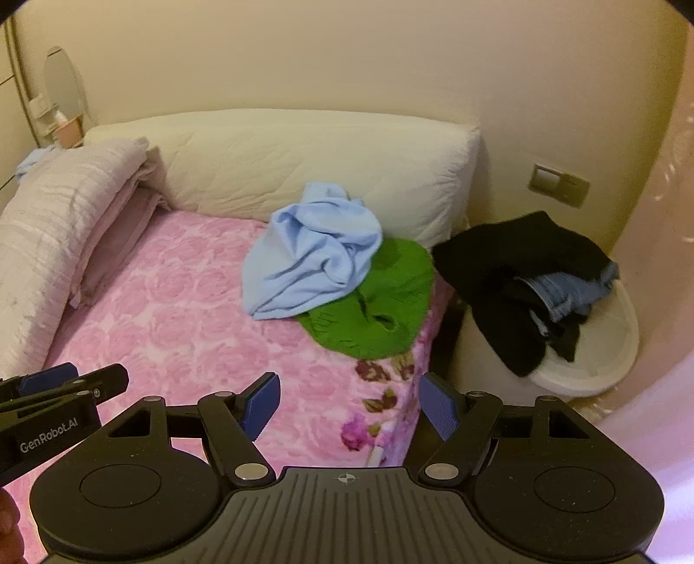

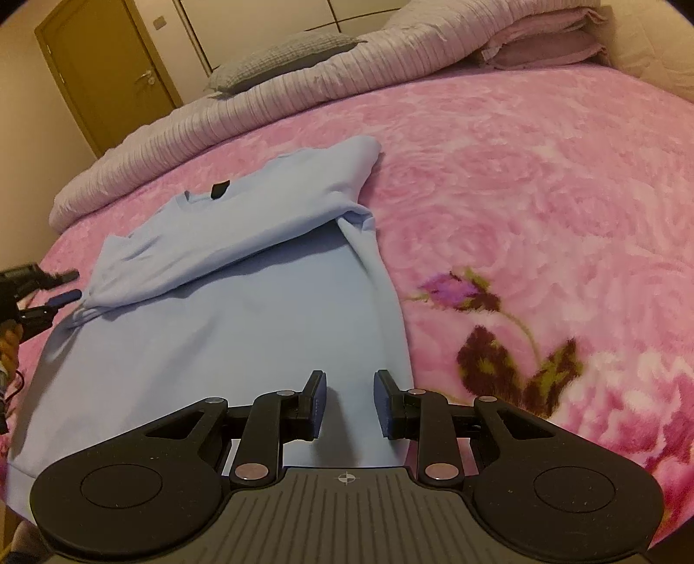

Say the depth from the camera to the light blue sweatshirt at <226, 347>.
roughly 19.3 cm
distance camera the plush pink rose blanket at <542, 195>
roughly 22.9 cm
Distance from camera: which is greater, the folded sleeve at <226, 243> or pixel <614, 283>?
the folded sleeve at <226, 243>
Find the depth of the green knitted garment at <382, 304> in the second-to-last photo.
roughly 59.5 cm
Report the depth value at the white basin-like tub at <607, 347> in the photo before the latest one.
roughly 53.5 cm
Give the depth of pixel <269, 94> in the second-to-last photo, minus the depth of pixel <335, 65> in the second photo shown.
15.1 cm
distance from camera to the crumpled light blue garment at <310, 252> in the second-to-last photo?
roughly 57.0 cm
